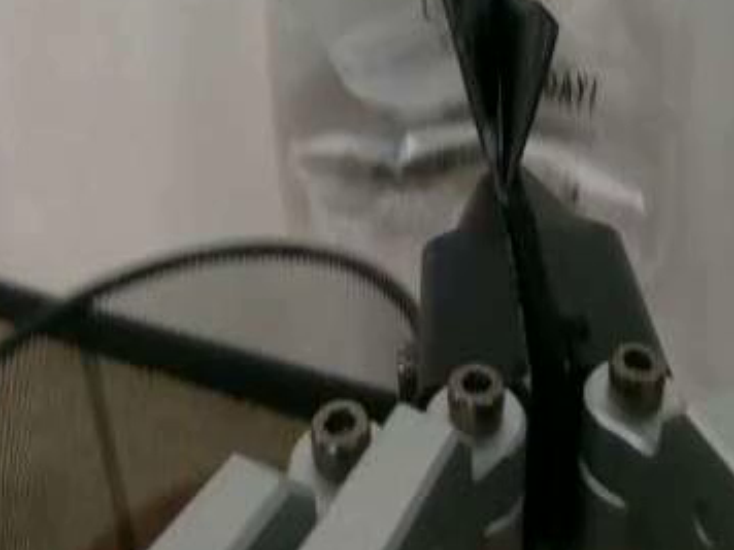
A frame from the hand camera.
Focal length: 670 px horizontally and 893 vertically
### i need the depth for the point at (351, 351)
708 millimetres

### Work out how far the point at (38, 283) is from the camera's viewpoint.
926 millimetres

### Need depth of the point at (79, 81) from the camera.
776 millimetres

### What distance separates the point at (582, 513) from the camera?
91 millimetres

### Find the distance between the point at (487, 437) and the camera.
86 millimetres

